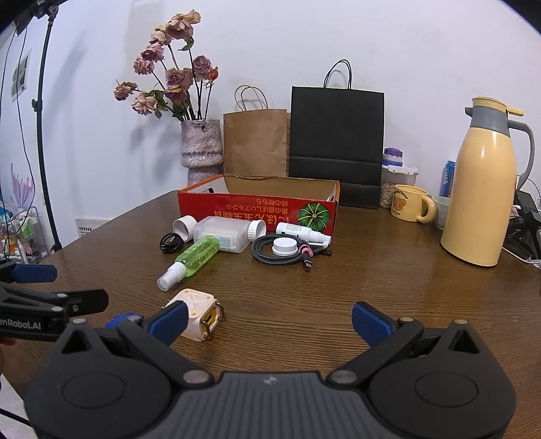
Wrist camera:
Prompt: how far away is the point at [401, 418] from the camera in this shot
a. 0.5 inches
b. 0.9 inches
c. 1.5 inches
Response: c.

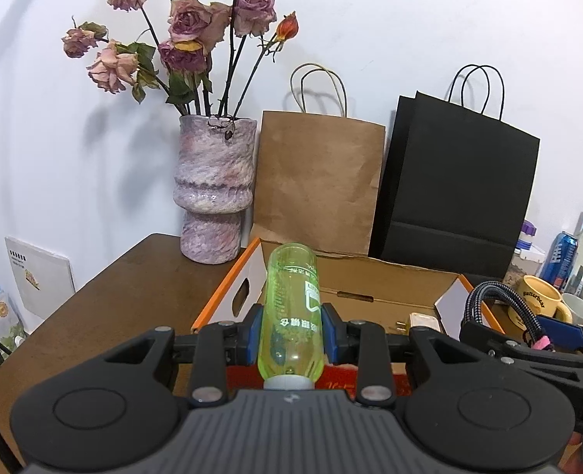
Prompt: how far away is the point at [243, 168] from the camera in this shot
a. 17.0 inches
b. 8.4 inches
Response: a.

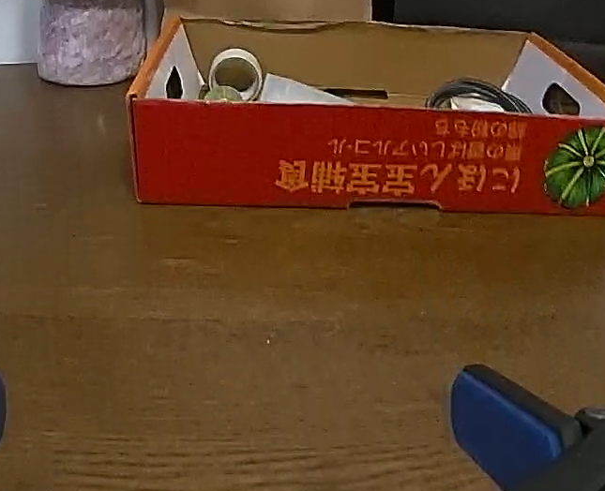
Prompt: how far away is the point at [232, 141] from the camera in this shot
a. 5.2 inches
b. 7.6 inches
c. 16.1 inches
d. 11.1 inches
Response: c.

